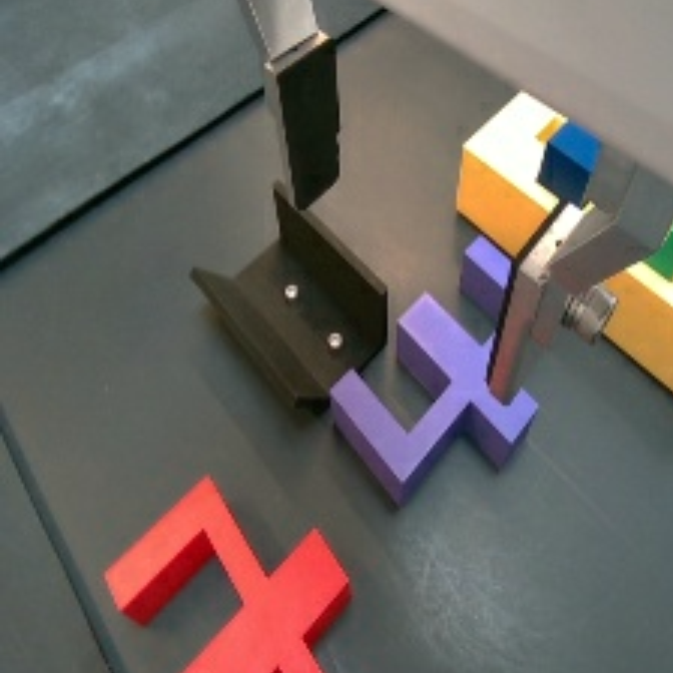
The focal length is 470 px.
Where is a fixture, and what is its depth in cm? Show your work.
Pixel: (295, 313)
Edges: (254, 260), (358, 368)
Span in pixels = sqrt((358 - 254)**2 + (368 - 260)**2) = 150 px
Actual span ~ 11.7 cm
Depth = focal length * actual span / span in pixels = 470 * 11.7 / 150 = 36.7 cm
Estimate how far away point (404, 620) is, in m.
0.276
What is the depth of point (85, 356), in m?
0.355
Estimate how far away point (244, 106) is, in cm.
48.9
